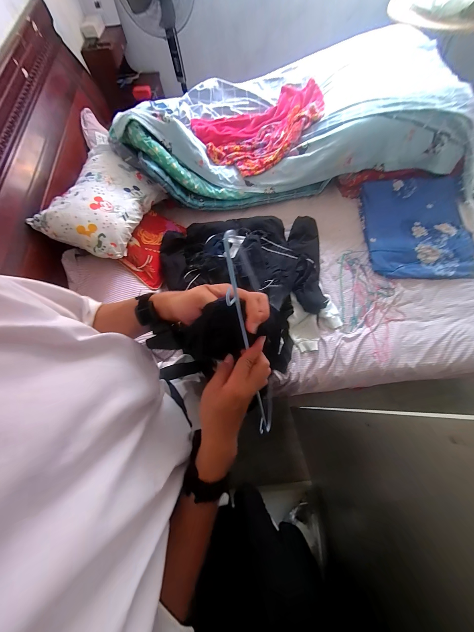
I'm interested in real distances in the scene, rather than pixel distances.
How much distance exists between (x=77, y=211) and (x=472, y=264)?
191.6 centimetres

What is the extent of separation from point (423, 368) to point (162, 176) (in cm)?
155.4

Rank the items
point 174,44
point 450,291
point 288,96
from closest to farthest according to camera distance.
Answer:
1. point 450,291
2. point 288,96
3. point 174,44

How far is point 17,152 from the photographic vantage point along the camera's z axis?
98.0cm

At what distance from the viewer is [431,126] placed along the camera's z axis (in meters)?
1.13

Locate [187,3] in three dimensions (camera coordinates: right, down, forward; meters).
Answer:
(-0.376, -2.390, 1.731)

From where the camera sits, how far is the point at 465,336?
1.04 meters

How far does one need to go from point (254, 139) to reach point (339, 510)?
2.05 metres

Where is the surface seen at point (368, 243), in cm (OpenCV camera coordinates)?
(73.4, -40.3, 126.0)

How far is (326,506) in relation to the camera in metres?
1.09

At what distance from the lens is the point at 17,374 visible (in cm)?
19.1

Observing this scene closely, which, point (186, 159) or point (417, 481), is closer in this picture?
point (417, 481)

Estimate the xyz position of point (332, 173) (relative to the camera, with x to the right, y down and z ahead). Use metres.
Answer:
(0.550, -0.820, 1.301)

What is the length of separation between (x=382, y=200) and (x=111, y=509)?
169.9cm

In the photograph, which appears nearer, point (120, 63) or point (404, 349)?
point (404, 349)

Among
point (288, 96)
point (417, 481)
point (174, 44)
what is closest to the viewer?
point (417, 481)

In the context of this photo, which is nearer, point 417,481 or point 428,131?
point 417,481

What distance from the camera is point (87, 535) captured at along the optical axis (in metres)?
0.18

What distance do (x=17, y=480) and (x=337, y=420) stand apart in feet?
4.94

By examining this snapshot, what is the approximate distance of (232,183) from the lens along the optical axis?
1302 mm

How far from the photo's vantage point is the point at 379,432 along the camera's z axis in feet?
3.92

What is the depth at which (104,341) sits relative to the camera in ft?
0.93

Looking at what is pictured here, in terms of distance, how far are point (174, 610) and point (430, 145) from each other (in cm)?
187.6
